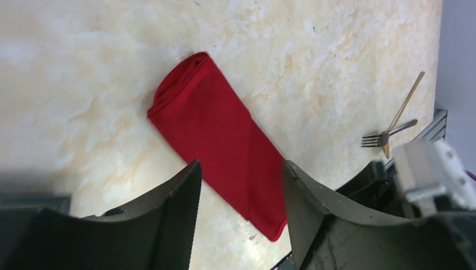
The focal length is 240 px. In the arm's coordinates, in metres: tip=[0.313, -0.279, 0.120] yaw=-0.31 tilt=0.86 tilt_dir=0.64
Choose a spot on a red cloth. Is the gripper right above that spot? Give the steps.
Red cloth: pixel (198, 115)
Where the gripper would land: (182, 136)
Offset right in the image ~ 0.018 m
Offset up in the image ~ 0.019 m
Image right, in the arm's axes = (cos(yaw), sin(yaw)) = (cos(-0.31), sin(-0.31)) = (0.952, -0.305)
Image up, in the arm's axes = (-sin(yaw), cos(yaw)) = (0.305, 0.952)
Move = offset right * image right + offset up * image up = 0.018 * (0.952, -0.305) + 0.019 * (0.305, 0.952) = (0.023, 0.013) m
New position = tip + move = (0.313, -0.279) + (0.023, 0.013) = (0.336, -0.266) m
Length of the move = sqrt(0.023**2 + 0.013**2) = 0.026 m
Lined up (within 0.02 m)? 0.026 >= 0.02, so no
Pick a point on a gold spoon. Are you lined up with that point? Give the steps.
Gold spoon: pixel (385, 147)
Where the gripper would land: (182, 136)
Offset right in the image ~ 0.390 m
Offset up in the image ~ -0.066 m
Image right, in the arm's axes = (cos(yaw), sin(yaw)) = (cos(-0.31), sin(-0.31)) = (0.952, -0.305)
Image up, in the arm's axes = (-sin(yaw), cos(yaw)) = (0.305, 0.952)
Move = offset right * image right + offset up * image up = 0.390 * (0.952, -0.305) + (-0.066) * (0.305, 0.952) = (0.351, -0.182) m
New position = tip + move = (0.313, -0.279) + (0.351, -0.182) = (0.664, -0.461) m
Length of the move = sqrt(0.351**2 + (-0.182)**2) = 0.395 m
Lined up (within 0.02 m)? 0.395 >= 0.02, so no
